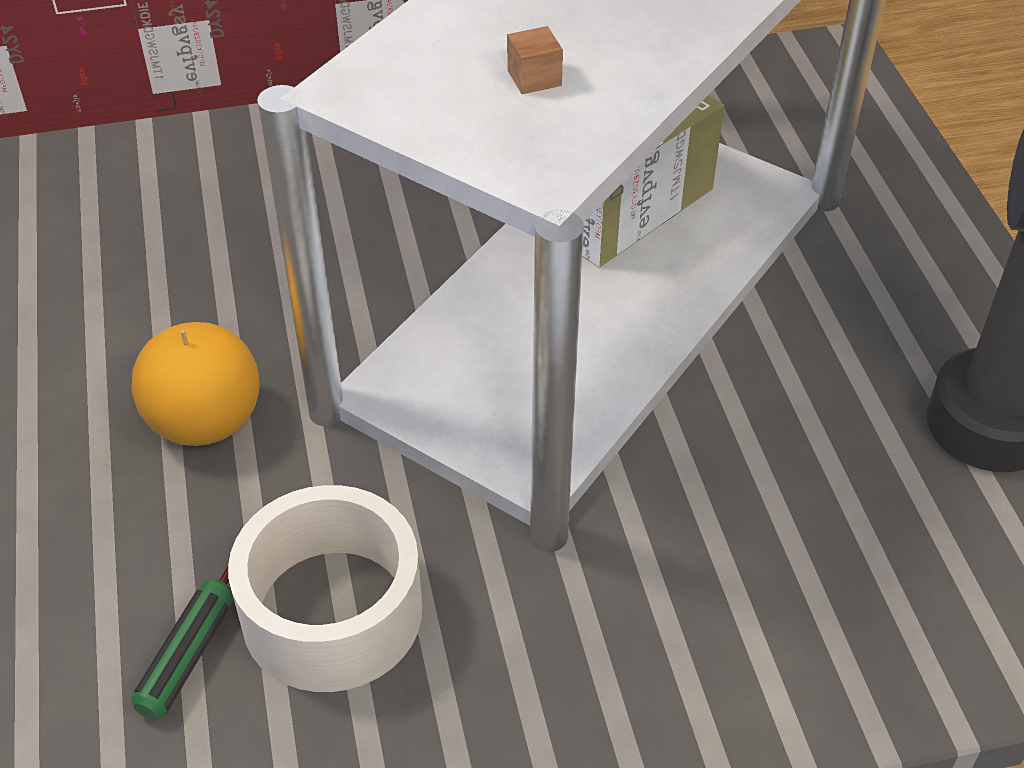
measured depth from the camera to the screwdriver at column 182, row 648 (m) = 0.706
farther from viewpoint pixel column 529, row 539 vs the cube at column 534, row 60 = pixel column 529, row 539
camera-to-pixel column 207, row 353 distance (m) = 0.779
